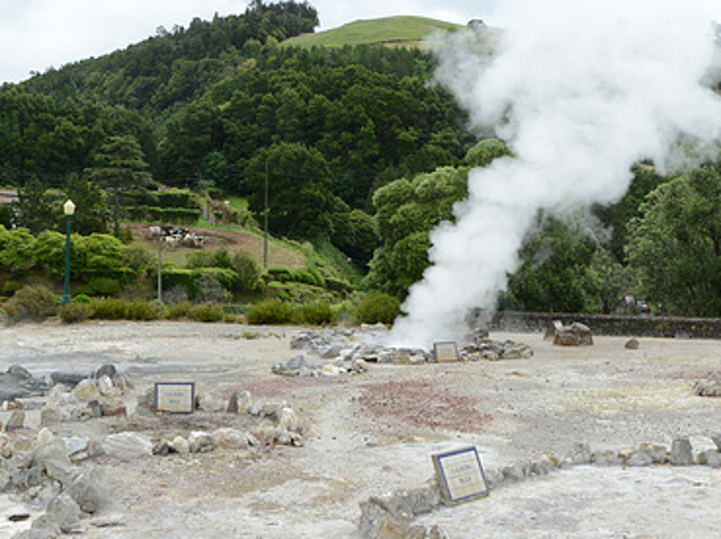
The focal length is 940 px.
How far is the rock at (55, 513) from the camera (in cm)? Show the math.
Edges: (67, 494), (44, 528)
Real size ≈ 30.7 cm
Size in pixels = √((67 - 44)² + (528 - 494)²) = 41 px
Depth = focal length · real size / size in pixels = 940 · 30.7 / 41 = 703.9 cm
